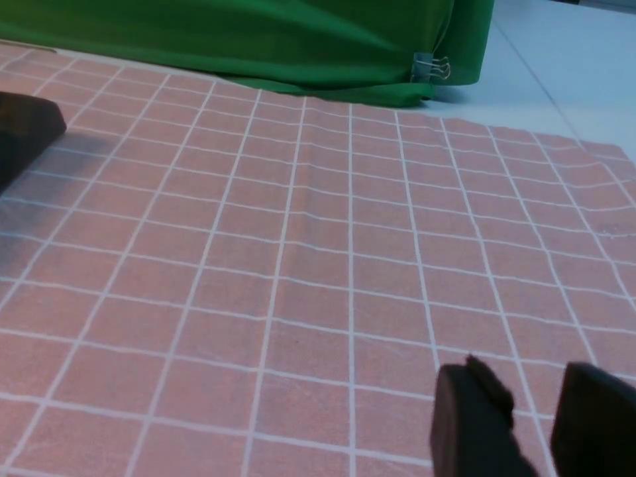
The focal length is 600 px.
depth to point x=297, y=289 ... 37.4cm
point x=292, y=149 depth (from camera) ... 53.8cm
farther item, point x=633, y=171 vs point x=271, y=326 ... Point x=633, y=171
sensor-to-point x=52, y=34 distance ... 63.1cm
